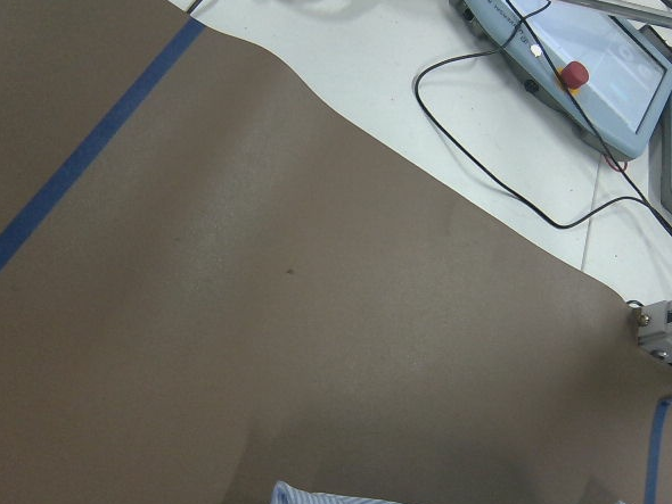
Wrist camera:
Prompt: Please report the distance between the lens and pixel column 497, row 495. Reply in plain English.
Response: It's roughly 29.2 centimeters from the lens.

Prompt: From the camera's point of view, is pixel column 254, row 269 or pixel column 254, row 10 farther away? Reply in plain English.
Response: Pixel column 254, row 10 is farther.

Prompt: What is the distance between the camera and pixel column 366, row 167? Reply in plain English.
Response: The camera is 34.0 centimeters from pixel column 366, row 167.

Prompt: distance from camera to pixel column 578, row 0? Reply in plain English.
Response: That's 60.9 centimeters.

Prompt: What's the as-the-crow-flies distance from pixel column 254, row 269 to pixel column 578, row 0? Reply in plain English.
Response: 54.8 centimeters

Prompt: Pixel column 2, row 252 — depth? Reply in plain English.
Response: The depth is 23.8 centimeters.

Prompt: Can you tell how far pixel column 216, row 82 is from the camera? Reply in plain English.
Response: Roughly 31.7 centimeters from the viewpoint.

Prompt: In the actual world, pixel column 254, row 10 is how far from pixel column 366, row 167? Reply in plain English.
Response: Somewhere around 24.5 centimeters.

